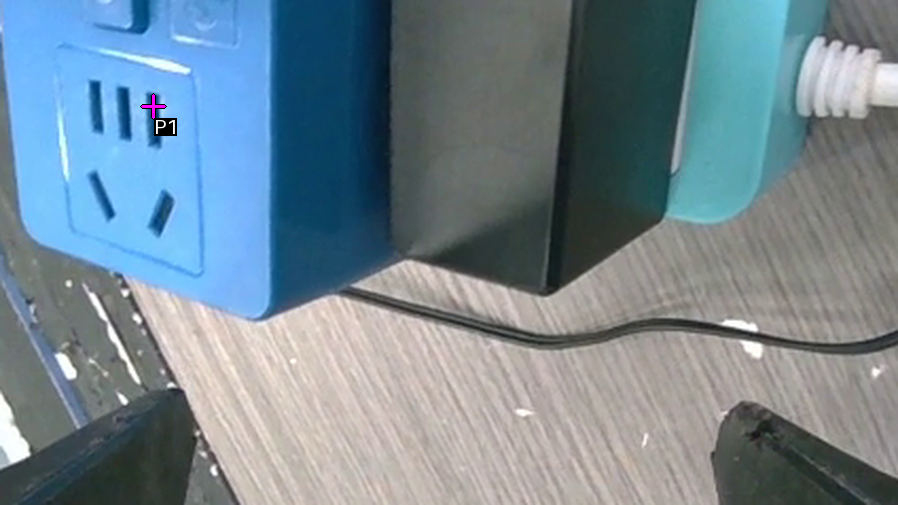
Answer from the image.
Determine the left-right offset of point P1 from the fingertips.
Left by 4.3 centimeters.
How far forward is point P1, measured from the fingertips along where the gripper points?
2.6 centimeters.
